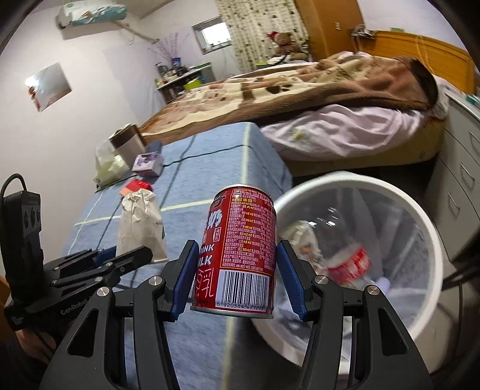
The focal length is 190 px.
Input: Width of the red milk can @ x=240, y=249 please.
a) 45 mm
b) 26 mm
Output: a) 45 mm
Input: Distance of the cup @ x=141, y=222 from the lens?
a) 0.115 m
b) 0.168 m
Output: b) 0.168 m
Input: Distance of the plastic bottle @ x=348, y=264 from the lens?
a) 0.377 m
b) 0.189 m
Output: b) 0.189 m
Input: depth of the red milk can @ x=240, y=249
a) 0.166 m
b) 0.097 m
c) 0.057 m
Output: b) 0.097 m
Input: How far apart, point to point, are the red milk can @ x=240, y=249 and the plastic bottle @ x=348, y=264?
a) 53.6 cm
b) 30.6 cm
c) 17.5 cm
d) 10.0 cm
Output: c) 17.5 cm
